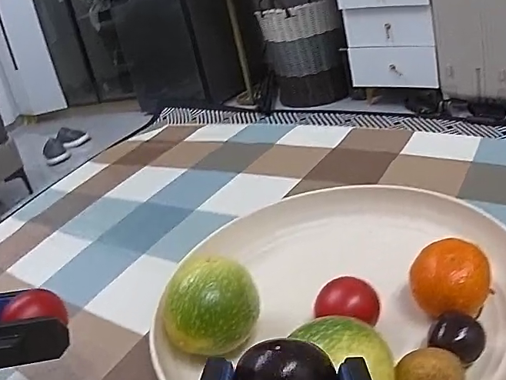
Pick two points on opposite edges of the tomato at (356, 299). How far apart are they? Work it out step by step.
Actual span ≈ 3.8 cm
Edge pixels: (318, 294), (379, 303)
Span in pixels = sqrt((379 - 318)^2 + (303 - 294)^2) = 62 px
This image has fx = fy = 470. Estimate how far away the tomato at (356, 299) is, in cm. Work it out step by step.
Distance from the camera = focal length * actual span / span in pixels = 470 * 3.8 / 62 = 28.8 cm
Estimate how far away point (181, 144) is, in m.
0.667
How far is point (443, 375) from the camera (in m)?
0.223
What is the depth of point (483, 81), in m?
1.905
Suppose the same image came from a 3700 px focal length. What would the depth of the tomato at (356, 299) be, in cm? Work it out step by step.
Distance from the camera = focal length * actual span / span in pixels = 3700 * 3.8 / 62 = 226.8 cm
